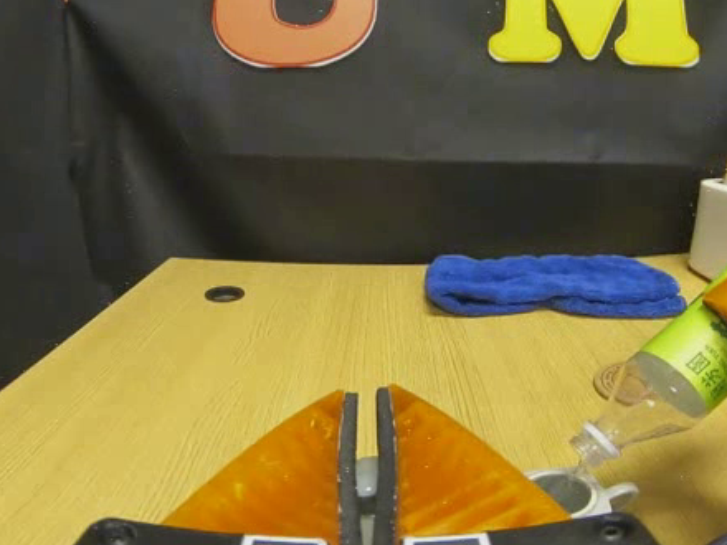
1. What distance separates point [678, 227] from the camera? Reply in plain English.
0.722 m or so.
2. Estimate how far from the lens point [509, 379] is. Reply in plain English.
0.482 m or so.
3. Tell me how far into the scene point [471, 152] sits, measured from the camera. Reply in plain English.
That's 0.724 m.
